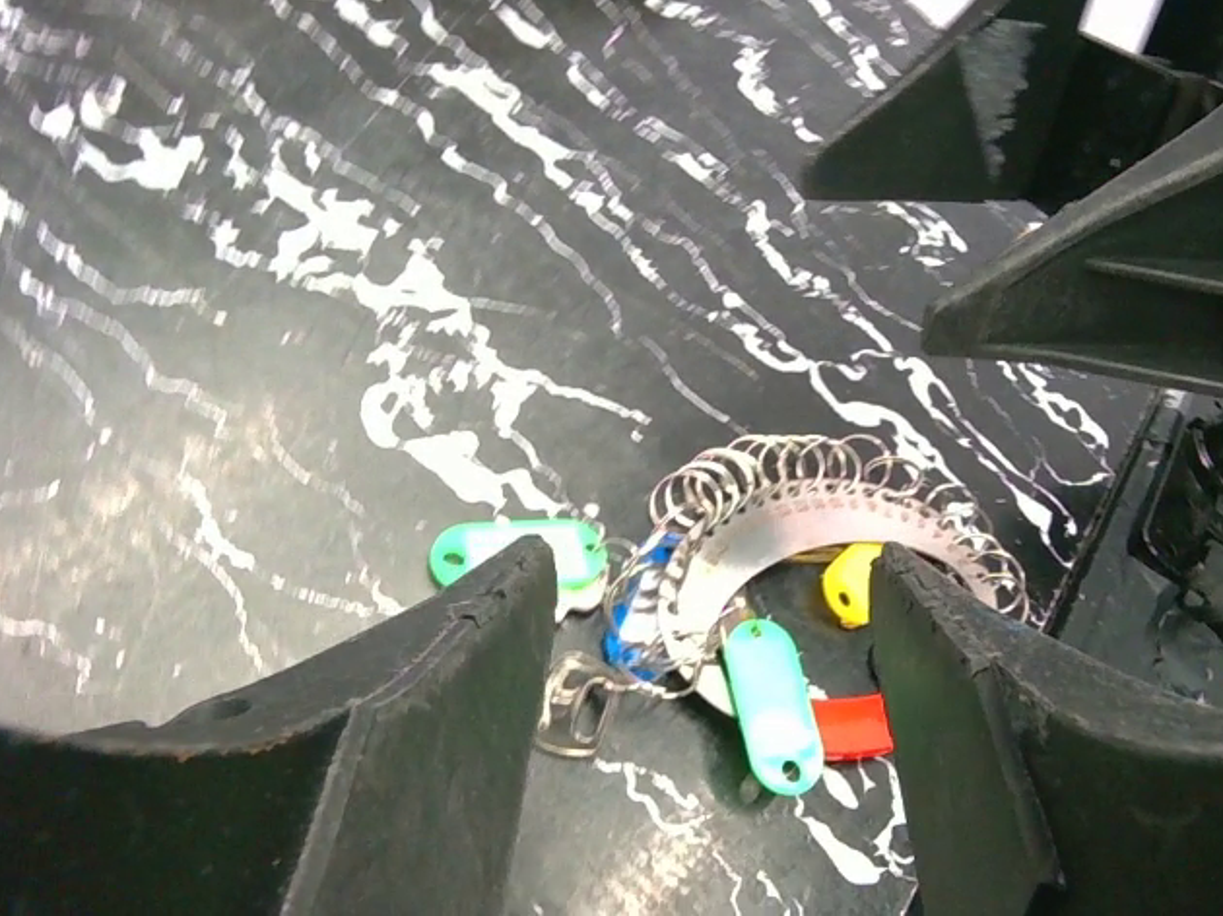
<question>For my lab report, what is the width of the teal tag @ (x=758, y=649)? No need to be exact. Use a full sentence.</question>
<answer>The physical width of the teal tag @ (x=758, y=649) comes out to 2cm.</answer>
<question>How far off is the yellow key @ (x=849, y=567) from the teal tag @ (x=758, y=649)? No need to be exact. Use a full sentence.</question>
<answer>Going straight from the teal tag @ (x=758, y=649) to the yellow key @ (x=849, y=567) covers 6cm.</answer>
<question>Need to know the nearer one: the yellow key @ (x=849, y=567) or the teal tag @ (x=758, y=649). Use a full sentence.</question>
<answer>Comparing the yellow key @ (x=849, y=567) and the teal tag @ (x=758, y=649), the smaller distance from the camera belongs to the teal tag.</answer>
